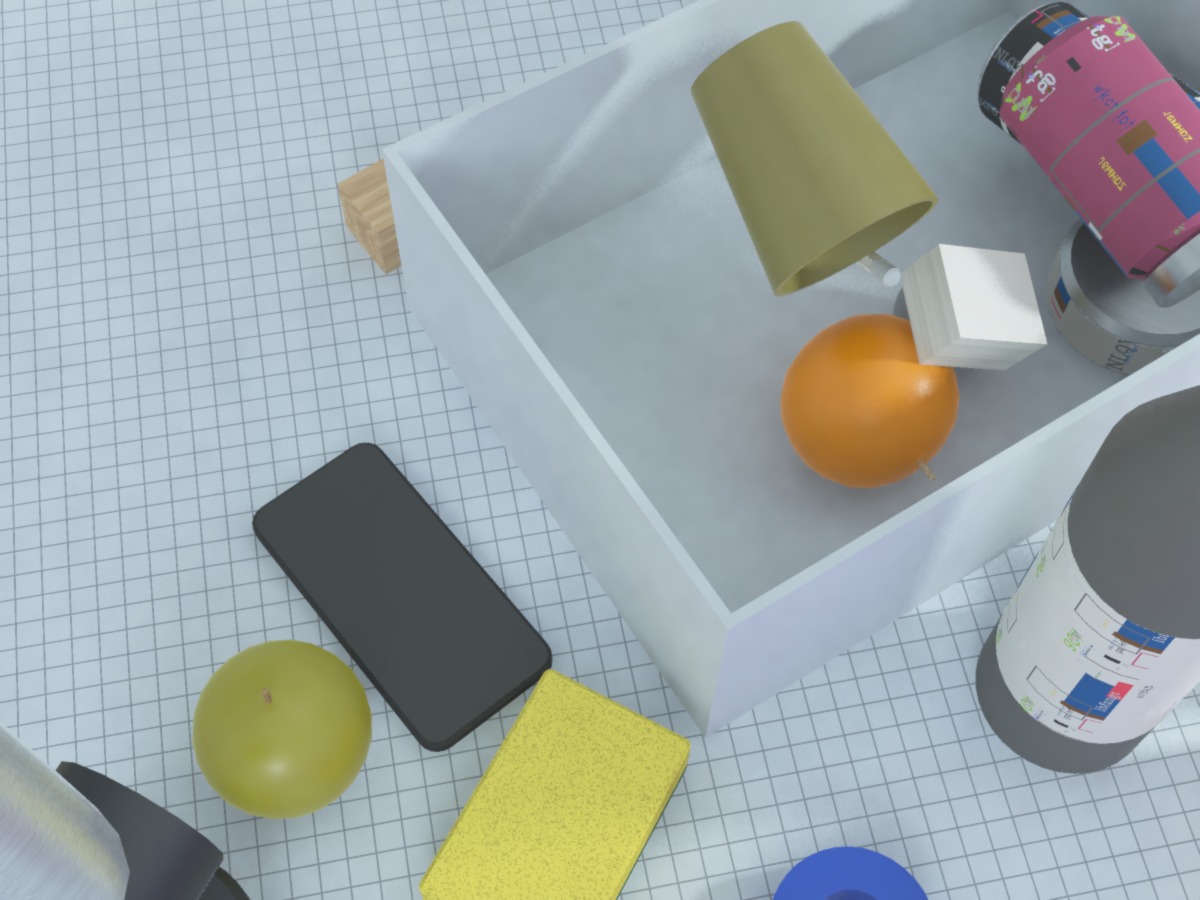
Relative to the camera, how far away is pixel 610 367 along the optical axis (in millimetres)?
763

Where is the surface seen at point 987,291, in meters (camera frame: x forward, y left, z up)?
(0.670, -0.163, 0.067)

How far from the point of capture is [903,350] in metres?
0.68

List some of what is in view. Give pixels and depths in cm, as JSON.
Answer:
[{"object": "cup", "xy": [805, 158], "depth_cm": 63.3}]

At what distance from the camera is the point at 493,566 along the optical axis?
715mm

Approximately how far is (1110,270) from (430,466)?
1.094ft

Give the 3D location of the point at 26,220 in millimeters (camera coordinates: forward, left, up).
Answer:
(805, 291, 116)

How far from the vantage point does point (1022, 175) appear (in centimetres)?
82.2

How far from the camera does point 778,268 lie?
0.65m

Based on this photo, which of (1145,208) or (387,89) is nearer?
(1145,208)

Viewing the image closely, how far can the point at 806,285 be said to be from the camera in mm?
692

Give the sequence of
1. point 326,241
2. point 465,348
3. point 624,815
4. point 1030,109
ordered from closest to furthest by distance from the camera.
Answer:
point 624,815
point 1030,109
point 465,348
point 326,241

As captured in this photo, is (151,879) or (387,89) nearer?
(151,879)

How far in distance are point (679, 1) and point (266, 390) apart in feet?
1.07

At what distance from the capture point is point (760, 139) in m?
0.64

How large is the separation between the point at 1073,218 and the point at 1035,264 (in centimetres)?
3.7

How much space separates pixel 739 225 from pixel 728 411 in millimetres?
110

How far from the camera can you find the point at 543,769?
638 mm
